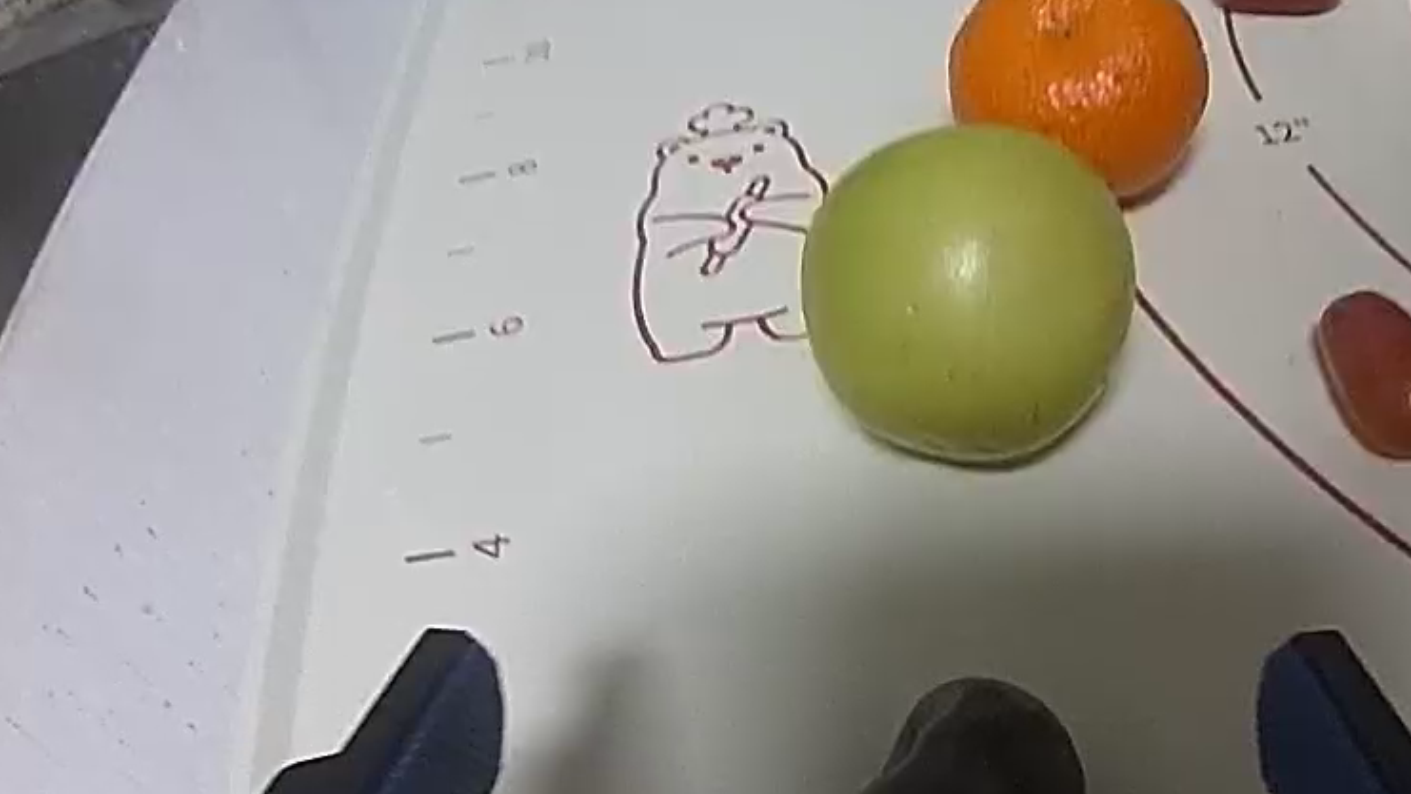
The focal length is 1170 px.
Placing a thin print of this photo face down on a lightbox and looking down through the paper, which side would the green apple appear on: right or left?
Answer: left
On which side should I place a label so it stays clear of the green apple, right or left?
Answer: left
